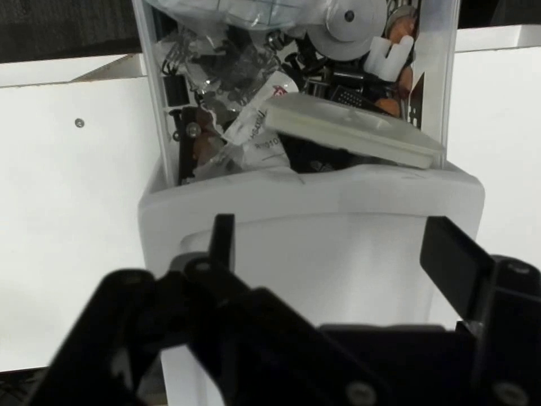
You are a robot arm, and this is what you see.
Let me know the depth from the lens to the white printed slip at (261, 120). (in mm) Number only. 227
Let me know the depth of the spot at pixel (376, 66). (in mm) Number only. 233
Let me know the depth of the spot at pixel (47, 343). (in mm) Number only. 431
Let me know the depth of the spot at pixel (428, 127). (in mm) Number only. 237
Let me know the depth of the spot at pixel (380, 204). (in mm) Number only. 217
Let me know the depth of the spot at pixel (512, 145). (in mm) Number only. 405
